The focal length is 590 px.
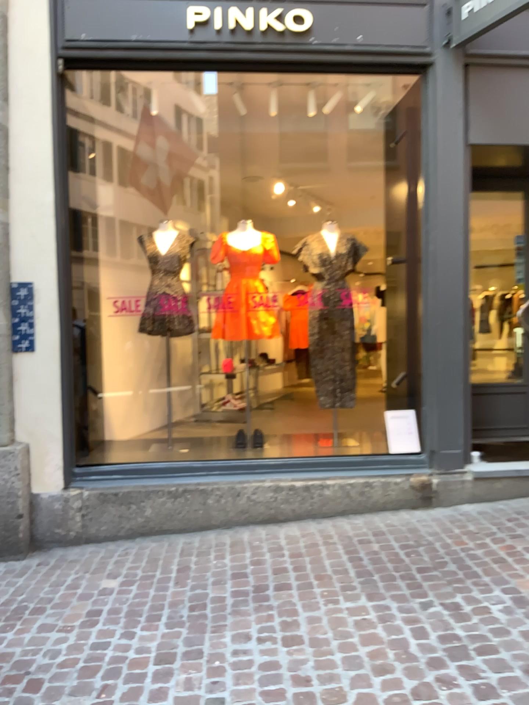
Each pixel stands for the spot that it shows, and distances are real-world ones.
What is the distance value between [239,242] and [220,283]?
1.13 feet

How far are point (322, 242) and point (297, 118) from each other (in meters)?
0.97

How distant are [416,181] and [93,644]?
3.49m

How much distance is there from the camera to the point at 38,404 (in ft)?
12.7

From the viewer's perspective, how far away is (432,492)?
161 inches

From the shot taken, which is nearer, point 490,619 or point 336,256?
point 490,619

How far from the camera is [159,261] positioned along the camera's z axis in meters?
4.39

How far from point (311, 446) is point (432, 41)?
2.97 meters

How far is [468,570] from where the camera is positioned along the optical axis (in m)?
3.03

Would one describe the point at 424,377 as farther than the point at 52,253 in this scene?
Yes

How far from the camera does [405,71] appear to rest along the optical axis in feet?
13.4

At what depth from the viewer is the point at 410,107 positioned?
4.21m

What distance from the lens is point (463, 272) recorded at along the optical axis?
407 centimetres

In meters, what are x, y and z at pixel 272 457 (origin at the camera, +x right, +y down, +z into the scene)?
(0.05, 0.76, 4.19)

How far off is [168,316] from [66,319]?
68 cm

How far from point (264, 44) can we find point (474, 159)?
167cm

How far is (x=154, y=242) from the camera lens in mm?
4387

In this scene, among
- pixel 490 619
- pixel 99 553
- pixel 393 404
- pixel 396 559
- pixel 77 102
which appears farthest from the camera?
pixel 393 404

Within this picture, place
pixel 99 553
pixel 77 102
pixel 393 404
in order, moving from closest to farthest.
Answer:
pixel 99 553 → pixel 77 102 → pixel 393 404

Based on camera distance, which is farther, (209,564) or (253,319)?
(253,319)

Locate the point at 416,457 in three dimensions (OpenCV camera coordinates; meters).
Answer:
(1.07, 0.76, 4.20)

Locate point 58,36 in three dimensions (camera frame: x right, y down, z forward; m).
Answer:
(-1.34, -2.03, 3.81)

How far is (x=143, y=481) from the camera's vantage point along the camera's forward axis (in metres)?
3.96
